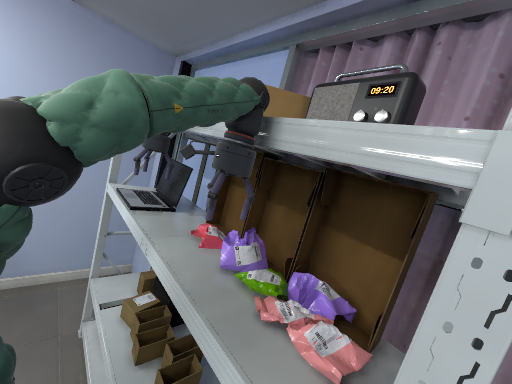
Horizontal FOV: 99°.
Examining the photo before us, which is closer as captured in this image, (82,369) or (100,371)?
(100,371)

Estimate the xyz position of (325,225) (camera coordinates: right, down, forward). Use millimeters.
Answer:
(262, 126, 823)

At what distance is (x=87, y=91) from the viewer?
21.7cm

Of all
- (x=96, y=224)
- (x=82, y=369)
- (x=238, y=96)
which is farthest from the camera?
(x=96, y=224)

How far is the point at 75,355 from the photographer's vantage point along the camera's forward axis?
1.561 metres

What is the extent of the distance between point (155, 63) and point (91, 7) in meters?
0.572

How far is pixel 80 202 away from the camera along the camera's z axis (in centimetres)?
211.2

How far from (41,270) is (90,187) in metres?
0.892

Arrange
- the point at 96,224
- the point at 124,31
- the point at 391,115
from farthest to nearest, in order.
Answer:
the point at 96,224 → the point at 124,31 → the point at 391,115

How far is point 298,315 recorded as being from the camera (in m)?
0.622

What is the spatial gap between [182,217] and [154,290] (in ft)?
2.325

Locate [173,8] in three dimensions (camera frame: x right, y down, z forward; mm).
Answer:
(-541, -1203, 1431)

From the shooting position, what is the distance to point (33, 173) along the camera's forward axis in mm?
185

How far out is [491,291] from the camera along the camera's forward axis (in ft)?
0.699

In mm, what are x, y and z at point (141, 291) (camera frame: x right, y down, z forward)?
(-820, 712, 1563)

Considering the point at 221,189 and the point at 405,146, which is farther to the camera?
the point at 221,189

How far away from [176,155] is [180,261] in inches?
49.15

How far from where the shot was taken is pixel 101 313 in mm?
1366

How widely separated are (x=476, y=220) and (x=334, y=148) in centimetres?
18.6

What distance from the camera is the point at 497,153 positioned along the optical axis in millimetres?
218

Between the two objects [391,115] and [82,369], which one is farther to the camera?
[82,369]

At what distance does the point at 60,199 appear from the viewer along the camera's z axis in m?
2.007

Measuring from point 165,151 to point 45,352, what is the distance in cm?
188.8
